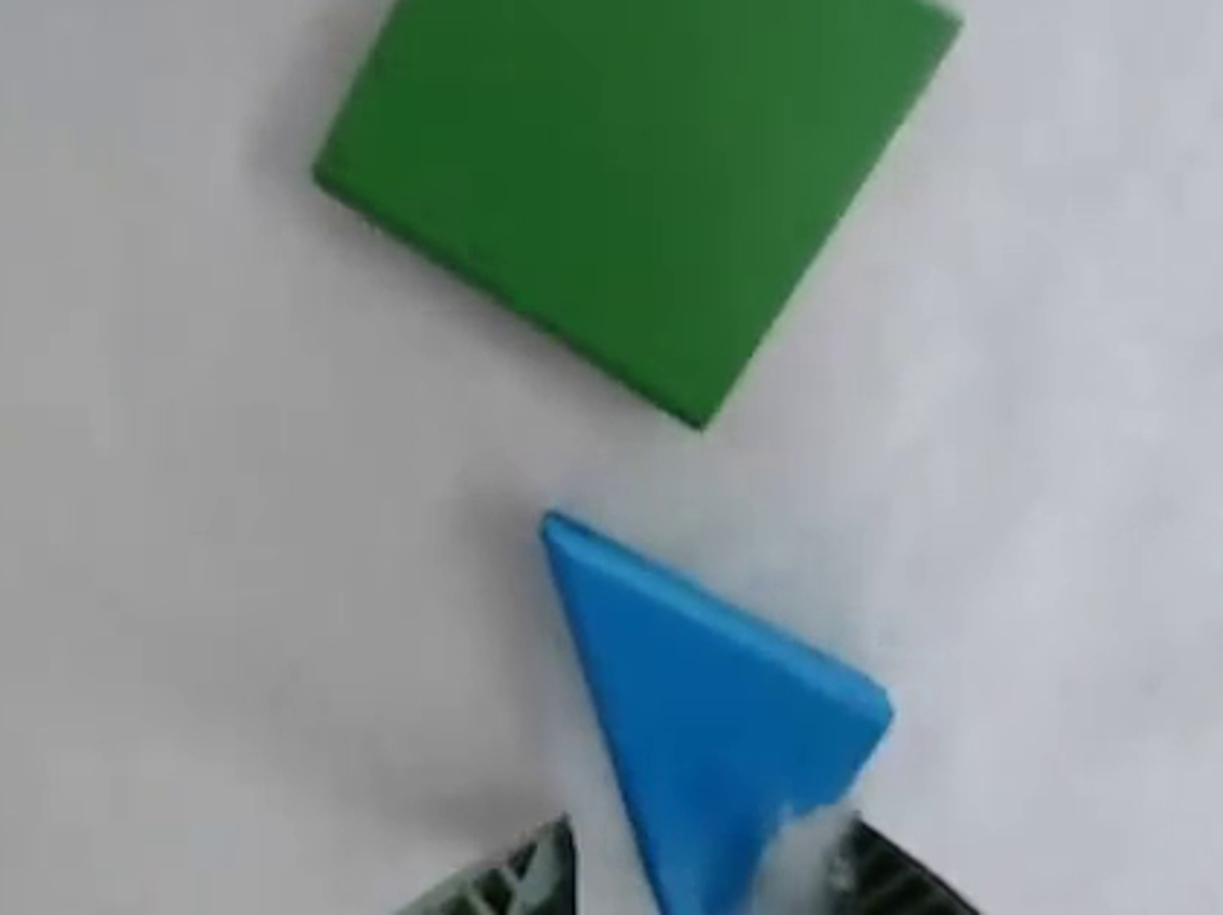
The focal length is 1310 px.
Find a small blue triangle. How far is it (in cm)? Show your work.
Pixel: (713, 710)
Edges: (610, 766), (873, 683)
Size in pixels = √((873 − 610)² + (766 − 683)²) = 276 px
Real size ≈ 2.4 cm
Distance from the camera = focal length × real size / size in pixels = 1310 × 2.4 / 276 = 11.4 cm
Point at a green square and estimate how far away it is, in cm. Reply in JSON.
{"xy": [634, 167], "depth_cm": 9.7}
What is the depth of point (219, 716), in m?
0.118
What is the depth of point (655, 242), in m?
0.098
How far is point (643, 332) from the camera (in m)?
0.100
